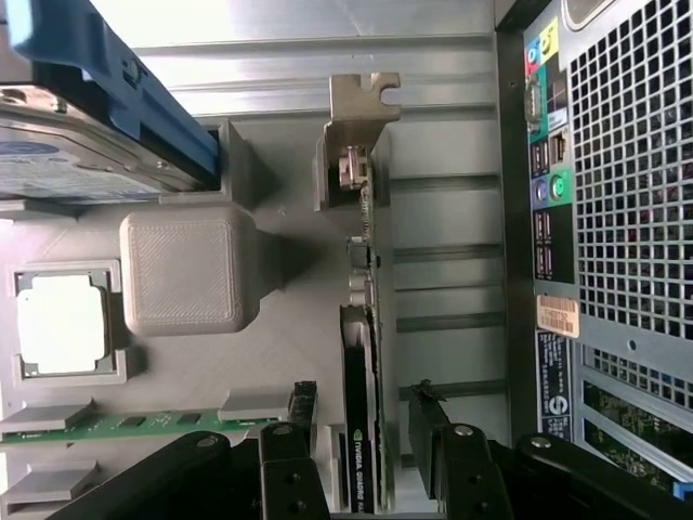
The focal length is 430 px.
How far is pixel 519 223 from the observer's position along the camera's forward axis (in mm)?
227

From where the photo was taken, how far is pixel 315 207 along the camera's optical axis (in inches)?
9.24

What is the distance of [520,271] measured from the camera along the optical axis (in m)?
0.229

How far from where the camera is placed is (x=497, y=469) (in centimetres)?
8.5

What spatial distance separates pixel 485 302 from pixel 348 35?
0.563ft

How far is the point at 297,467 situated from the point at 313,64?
0.716ft

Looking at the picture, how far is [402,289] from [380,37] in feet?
0.473

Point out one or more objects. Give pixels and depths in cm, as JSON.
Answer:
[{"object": "gpu", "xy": [360, 456], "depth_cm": 16.5}, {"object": "silvery end bracket", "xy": [362, 119], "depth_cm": 11.7}, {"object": "CPU", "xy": [59, 326], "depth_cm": 21.6}, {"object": "open computer case", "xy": [605, 217], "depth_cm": 16.9}, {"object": "hard drive", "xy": [75, 164], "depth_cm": 13.8}, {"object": "RAM stick", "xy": [130, 426], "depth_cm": 21.7}]

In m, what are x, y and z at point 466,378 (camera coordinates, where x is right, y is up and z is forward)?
(0.070, -0.066, 0.246)

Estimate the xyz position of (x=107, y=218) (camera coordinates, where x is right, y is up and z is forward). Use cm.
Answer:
(-12.9, 2.5, 23.0)

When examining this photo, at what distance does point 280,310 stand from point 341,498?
9.9 centimetres

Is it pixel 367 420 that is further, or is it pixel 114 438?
pixel 114 438

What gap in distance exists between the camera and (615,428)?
0.197 meters

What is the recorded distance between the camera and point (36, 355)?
0.707ft

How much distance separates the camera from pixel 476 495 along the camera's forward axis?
76mm

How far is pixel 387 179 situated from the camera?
0.781ft

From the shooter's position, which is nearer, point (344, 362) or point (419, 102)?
point (344, 362)
